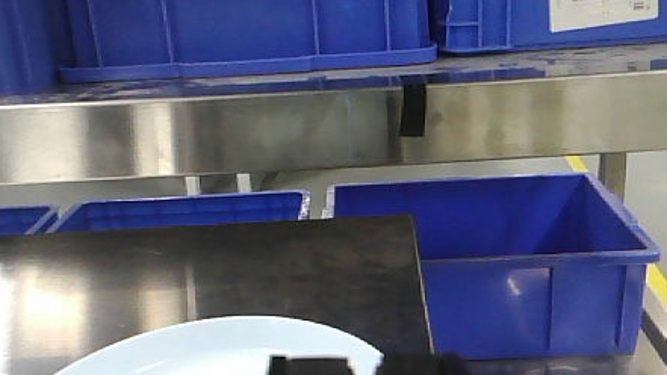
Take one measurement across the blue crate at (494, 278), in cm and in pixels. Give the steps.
Actual span ≈ 29.9 cm
Endpoints: (491, 178), (497, 356)
Span in pixels = √((497 - 491)² + (356 - 178)²) = 178 px
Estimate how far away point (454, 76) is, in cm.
54.1
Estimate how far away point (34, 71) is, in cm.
64.9
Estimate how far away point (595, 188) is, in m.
1.193
